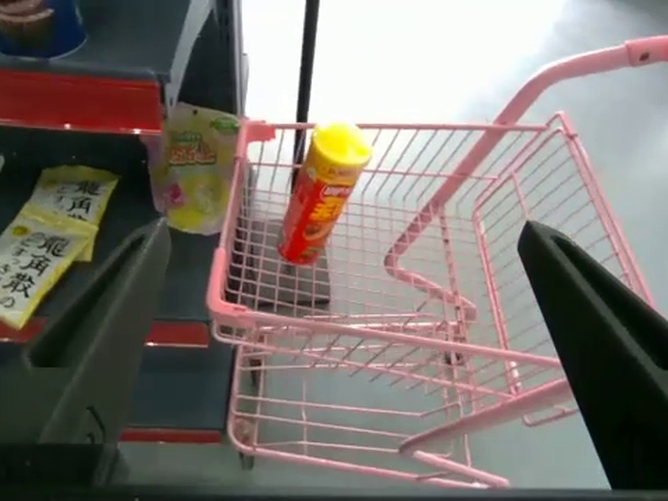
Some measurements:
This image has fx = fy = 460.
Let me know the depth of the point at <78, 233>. 69.3 cm
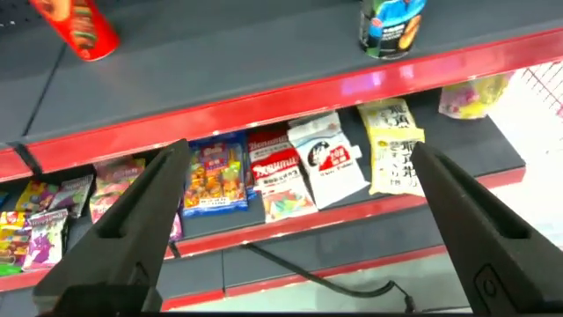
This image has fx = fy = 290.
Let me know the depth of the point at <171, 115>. 34.0 cm
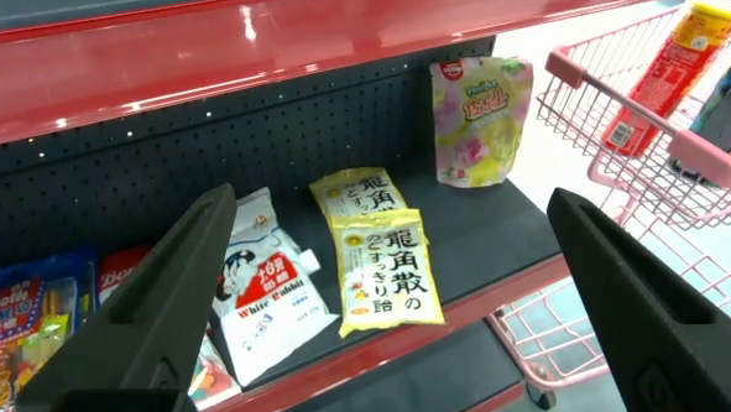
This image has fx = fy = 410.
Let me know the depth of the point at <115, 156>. 51.8 cm
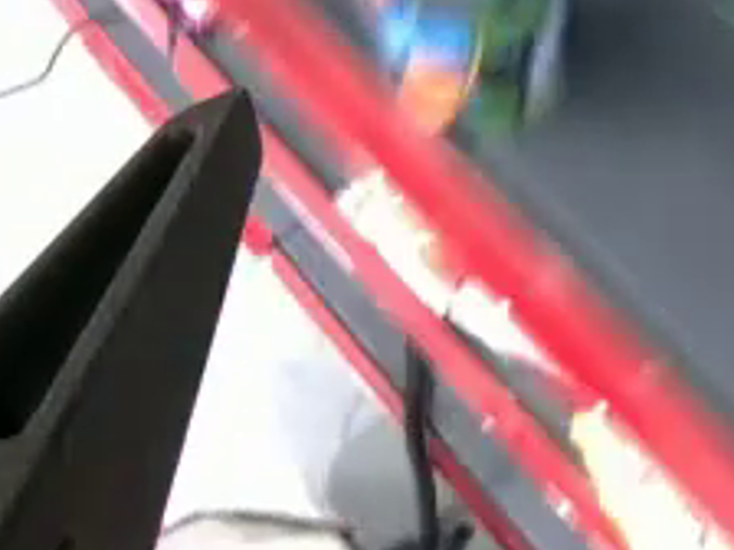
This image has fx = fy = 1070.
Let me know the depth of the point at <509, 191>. 36.5 cm
